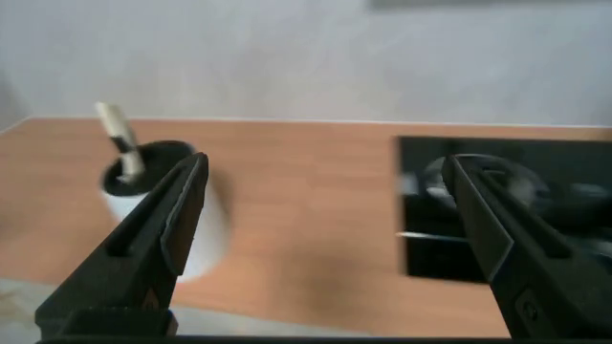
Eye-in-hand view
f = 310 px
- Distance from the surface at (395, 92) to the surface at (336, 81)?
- Around 15.7cm.
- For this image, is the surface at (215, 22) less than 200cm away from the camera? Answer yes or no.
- Yes.
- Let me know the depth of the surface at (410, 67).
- Around 76.3cm.
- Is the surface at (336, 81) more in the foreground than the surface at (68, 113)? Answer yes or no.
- Yes.
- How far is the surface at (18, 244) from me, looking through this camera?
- Around 62.7cm.
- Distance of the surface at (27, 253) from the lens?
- Around 60.3cm.
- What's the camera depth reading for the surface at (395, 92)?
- Around 80.7cm.
